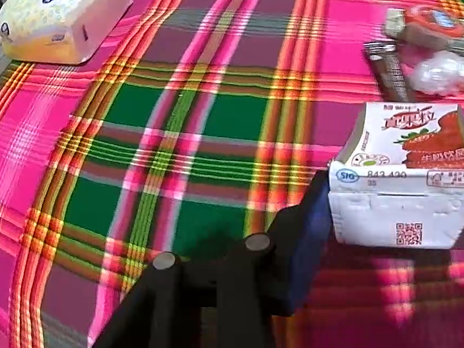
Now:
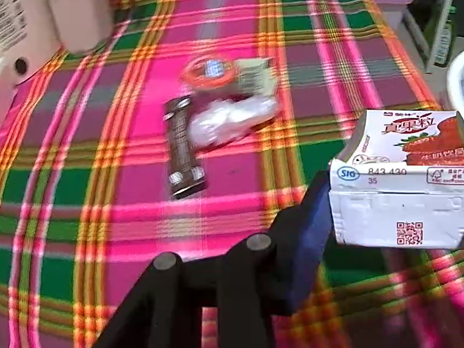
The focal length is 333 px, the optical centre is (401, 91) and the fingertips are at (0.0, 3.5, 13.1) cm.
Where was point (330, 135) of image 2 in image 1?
out of view
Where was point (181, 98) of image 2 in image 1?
[384, 42]
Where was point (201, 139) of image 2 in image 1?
[426, 86]
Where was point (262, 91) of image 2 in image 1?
out of view
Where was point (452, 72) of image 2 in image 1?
out of view
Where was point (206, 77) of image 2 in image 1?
[438, 25]
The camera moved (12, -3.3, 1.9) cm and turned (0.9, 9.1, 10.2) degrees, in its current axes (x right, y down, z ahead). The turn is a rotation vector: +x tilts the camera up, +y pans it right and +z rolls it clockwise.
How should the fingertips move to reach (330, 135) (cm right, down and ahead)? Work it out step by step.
In image 1: out of view, so can't triangulate
Depth by eye: about 24.5 cm
Right of the camera = (x - centre x) * depth / focal length = (330 - 401) * 24.5 / 333 = -5.2 cm
Down from the camera = (y - centre y) * depth / focal length = (135 - 91) * 24.5 / 333 = 3.2 cm
From the fingertips = (right, down, depth) - fingertips = (-5.2, 3.2, 24.5) - (0.0, 3.5, 13.1) = (-5.2, -0.3, 11.4) cm
Would the fingertips close on that exact spot? no
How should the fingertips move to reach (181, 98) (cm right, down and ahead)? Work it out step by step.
In image 1: (384, 42)
Lens distortion: too large to triangulate
Depth by eye: about 22.6 cm
Right of the camera: about -17.7 cm
Down from the camera: about 0.5 cm
From the fingertips = (right, down, depth) - fingertips = (-17.7, 0.5, 22.6) - (0.0, 3.5, 13.1) = (-17.7, -3.0, 9.5) cm
Would the fingertips close on that exact spot? no
